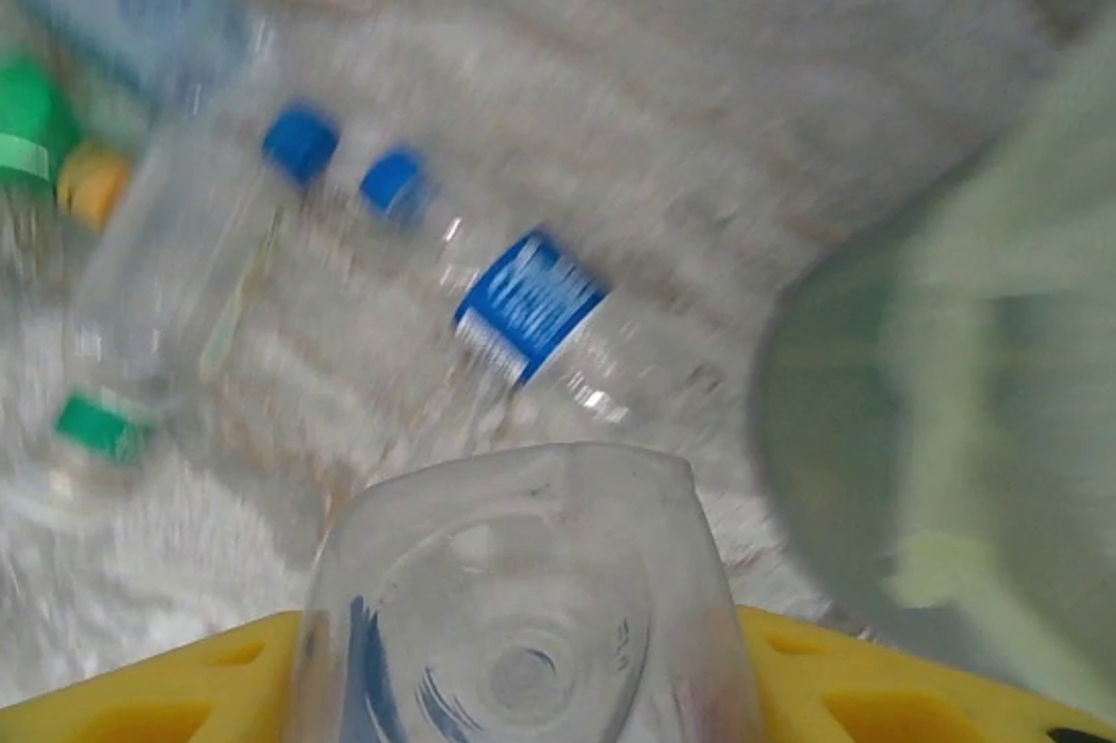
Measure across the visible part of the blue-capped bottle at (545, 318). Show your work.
True size ≈ 18.7 cm
Opposite edges: (363, 182), (693, 429)
Size in pixels = √((693 − 363)² + (429 − 182)²) = 412 px
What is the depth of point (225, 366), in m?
0.356
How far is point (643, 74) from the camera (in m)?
0.396
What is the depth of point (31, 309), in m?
0.352
